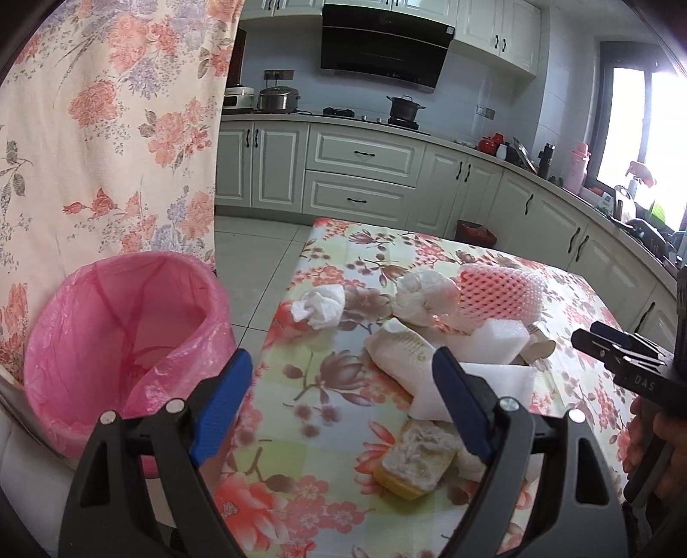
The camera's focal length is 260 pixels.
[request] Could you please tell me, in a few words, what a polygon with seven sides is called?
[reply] A heptagon.
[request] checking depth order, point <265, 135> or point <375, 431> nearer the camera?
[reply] point <375, 431>
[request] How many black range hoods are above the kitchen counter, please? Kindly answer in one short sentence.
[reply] There is one black range hood.
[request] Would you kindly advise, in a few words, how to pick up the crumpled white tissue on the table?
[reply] Pinch it gently from above.
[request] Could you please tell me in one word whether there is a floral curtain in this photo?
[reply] Yes
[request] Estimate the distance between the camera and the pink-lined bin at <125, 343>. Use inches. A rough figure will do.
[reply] 11 in
